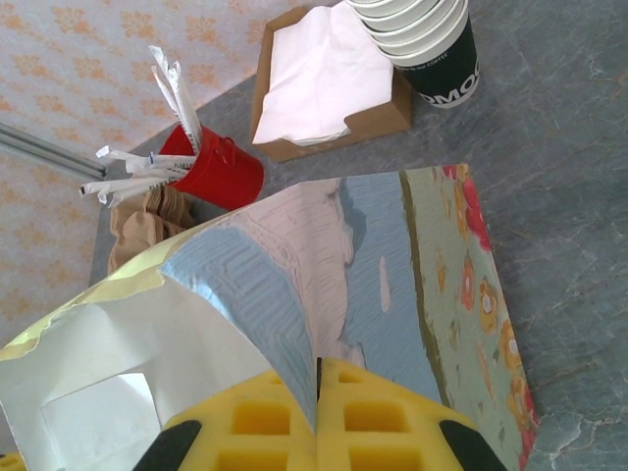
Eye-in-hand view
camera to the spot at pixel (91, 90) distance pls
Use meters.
About 0.70 meters from the camera.

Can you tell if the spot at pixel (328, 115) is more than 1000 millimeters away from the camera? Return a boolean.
False

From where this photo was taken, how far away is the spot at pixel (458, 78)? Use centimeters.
Estimated at 38 centimeters.

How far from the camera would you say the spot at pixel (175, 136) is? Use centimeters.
It's roughly 53 centimeters from the lens.

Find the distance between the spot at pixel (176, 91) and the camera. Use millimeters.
413 millimeters.

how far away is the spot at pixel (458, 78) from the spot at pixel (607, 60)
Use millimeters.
About 129 millimeters apart.

